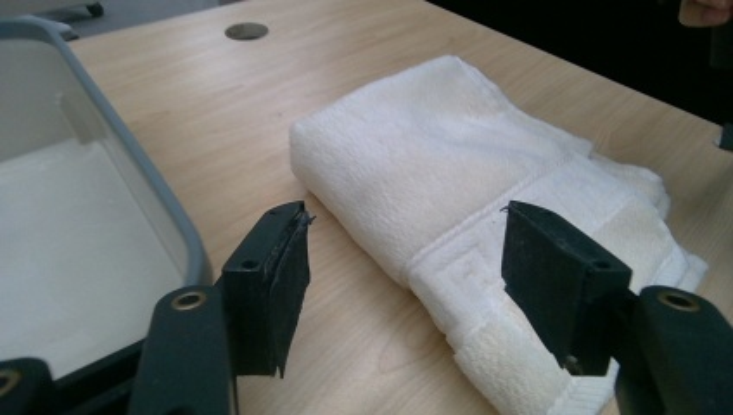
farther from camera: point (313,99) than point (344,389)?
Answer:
yes
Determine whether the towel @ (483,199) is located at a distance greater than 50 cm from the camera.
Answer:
no
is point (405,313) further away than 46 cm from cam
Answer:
no
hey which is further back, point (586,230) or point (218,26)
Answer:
point (218,26)
